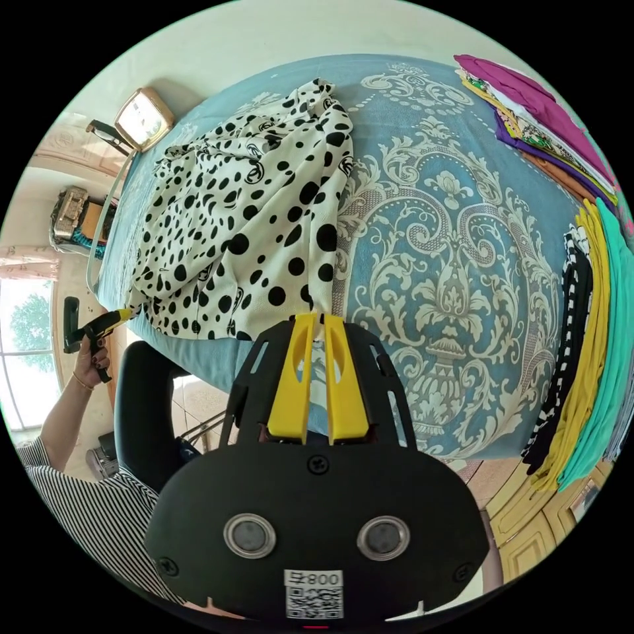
**Question:** What's the z-distance of the surface at x=257, y=293 from the camera?
**Answer:** 20 cm

**Question:** Report the depth value at the surface at x=423, y=294.
**Answer:** 17 cm

**Question:** Give me the direct distance from the surface at x=257, y=293 to the surface at x=423, y=294.
**Answer:** 18 cm

**Question:** What's the distance to the surface at x=477, y=373 from the camera position?
**Answer:** 15 cm

